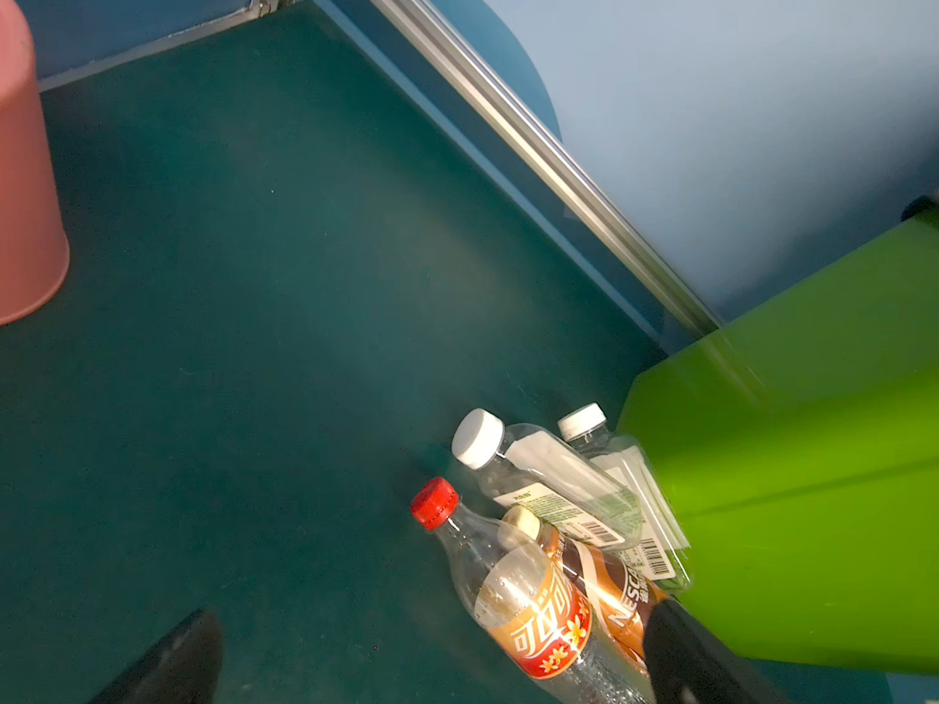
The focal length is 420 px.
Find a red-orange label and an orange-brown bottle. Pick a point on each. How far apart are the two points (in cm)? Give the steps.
Red-orange label: pixel (543, 638), depth ≈ 24.2 cm
Orange-brown bottle: pixel (622, 596), depth ≈ 29.1 cm
Offset across the image ≈ 6.8 cm
Depth offset = 29.1 - 24.2 = 4.9 cm
Distance = √(offset across the image² + depth offset²) = √(6.8² + 4.9²) = 8.4 cm
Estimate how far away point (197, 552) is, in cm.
21.7
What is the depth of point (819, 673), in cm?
49.2
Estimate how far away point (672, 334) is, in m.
0.576
